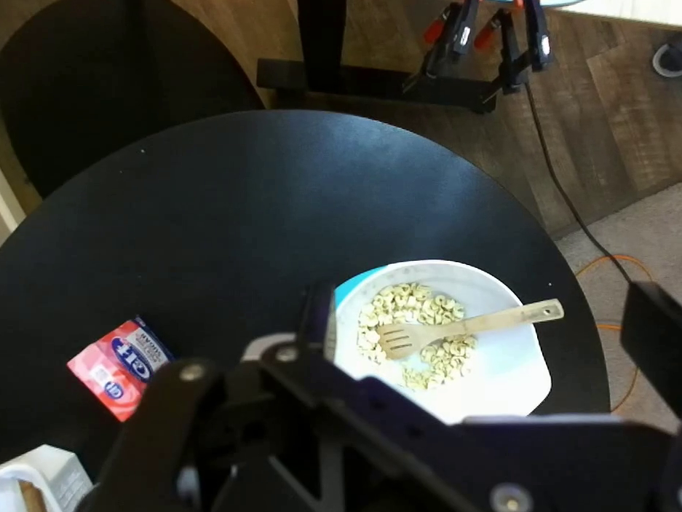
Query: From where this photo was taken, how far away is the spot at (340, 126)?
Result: Around 82.0 centimetres.
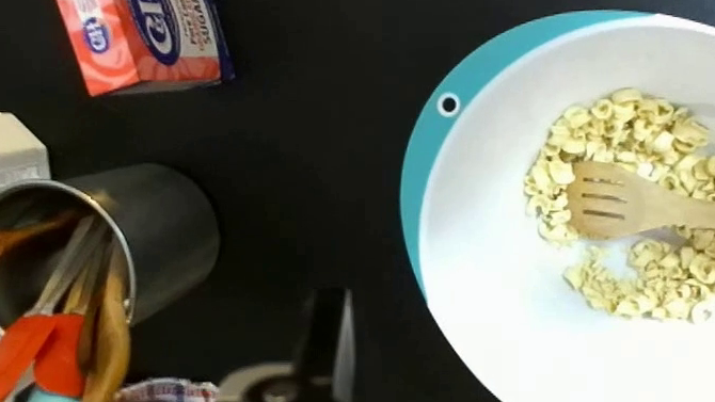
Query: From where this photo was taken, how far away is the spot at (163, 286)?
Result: Around 63.9 centimetres.
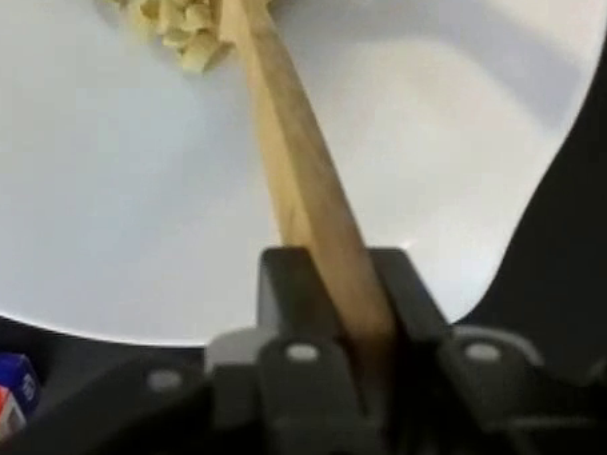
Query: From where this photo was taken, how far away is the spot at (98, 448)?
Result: Around 10.5 centimetres.
